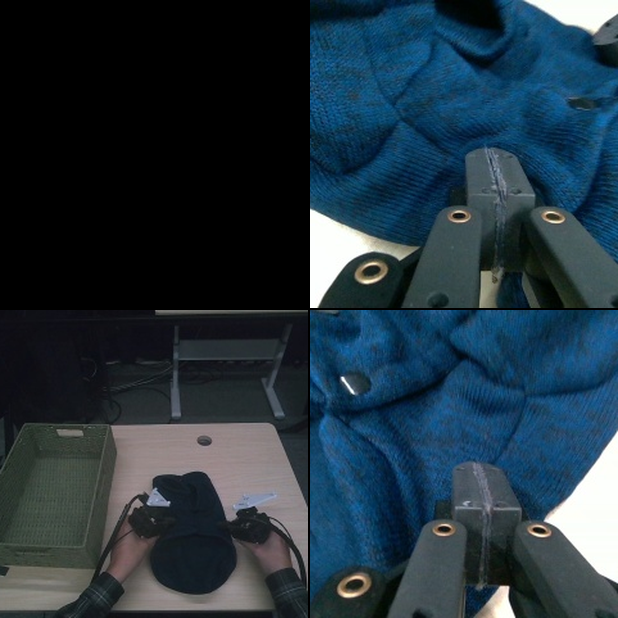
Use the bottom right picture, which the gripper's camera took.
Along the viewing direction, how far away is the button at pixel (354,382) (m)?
0.157 metres.
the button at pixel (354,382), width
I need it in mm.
14 millimetres.
